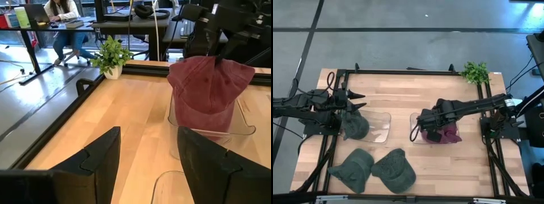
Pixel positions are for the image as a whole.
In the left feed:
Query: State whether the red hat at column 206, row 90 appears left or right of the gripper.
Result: Right.
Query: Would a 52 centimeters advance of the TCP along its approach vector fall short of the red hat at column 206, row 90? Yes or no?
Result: No.
